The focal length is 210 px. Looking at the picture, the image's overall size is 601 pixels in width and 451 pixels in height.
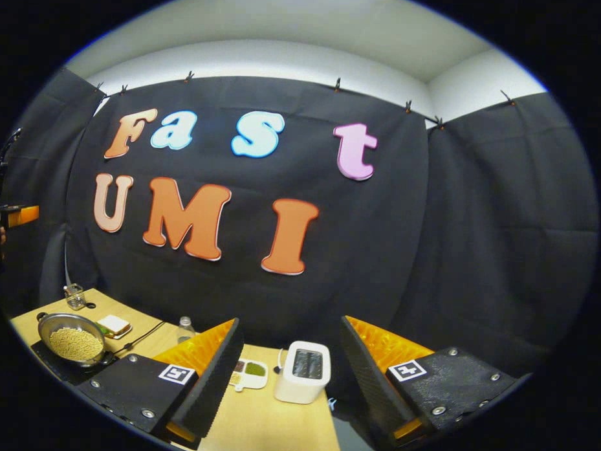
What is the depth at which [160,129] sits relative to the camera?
0.637 meters

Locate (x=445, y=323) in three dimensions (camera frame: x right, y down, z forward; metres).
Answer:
(0.542, 0.398, 0.539)

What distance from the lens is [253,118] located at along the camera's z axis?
2.200 feet

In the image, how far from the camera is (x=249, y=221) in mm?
688

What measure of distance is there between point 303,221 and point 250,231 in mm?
187

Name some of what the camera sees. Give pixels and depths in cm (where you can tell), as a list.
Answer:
- induction cooktop [46, 355]
- sectioned dish [248, 371]: 52.2 cm
- sandwich [113, 325]
- wooden table [267, 423]
- bottle [185, 329]: 44.0 cm
- pot [70, 341]

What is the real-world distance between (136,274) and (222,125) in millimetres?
779

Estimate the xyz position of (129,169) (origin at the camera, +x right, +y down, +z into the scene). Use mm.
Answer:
(-721, -282, 626)

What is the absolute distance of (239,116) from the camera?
0.668 meters

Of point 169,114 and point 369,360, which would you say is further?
point 169,114

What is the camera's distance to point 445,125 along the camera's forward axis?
2.250 ft

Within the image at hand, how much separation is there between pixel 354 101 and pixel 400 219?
0.579m

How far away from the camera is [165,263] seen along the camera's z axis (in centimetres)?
66.3

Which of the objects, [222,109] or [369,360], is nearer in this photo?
[369,360]

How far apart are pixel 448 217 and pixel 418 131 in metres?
0.458

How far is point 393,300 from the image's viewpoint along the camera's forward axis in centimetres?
73.7

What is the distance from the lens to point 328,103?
0.698 m
